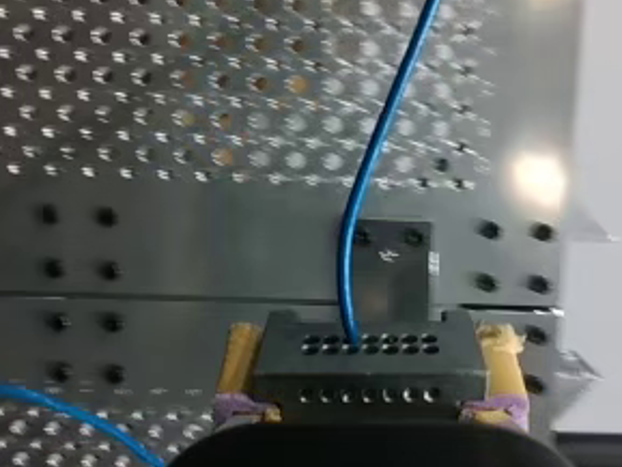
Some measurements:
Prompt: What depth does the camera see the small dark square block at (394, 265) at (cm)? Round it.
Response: About 36 centimeters

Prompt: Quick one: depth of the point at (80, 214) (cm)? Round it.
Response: About 37 centimeters

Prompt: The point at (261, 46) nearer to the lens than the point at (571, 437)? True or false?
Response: True

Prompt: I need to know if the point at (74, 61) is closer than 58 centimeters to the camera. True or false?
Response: True

